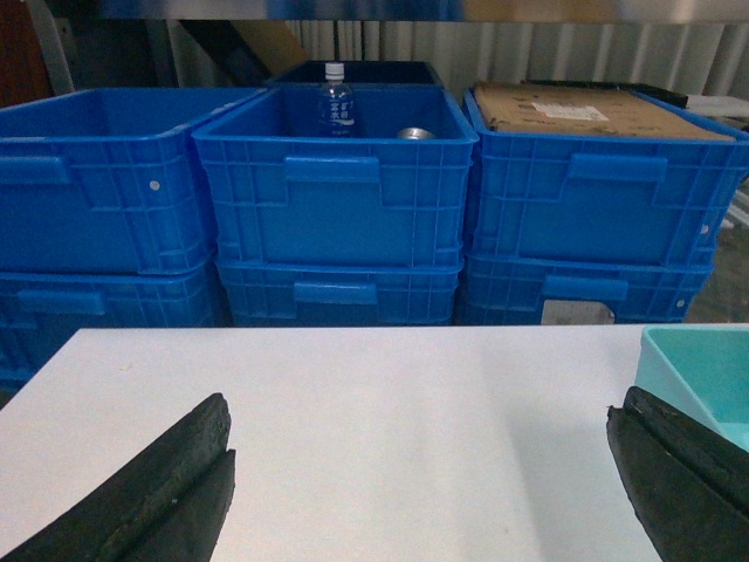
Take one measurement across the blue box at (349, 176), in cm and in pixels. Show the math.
Physical span ~ 29.2 cm
Opposite edges: (208, 176), (466, 176)
Apparent span = 466 - 208 = 258 px
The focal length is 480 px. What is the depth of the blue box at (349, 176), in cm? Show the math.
Distance = focal length * physical span / apparent span = 480 * 29.2 / 258 = 54.3 cm
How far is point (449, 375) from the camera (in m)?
0.499
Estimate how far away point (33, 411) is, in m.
0.453
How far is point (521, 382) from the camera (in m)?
0.490
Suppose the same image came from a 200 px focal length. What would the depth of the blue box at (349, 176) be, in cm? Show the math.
Distance = focal length * physical span / apparent span = 200 * 29.2 / 258 = 22.6 cm
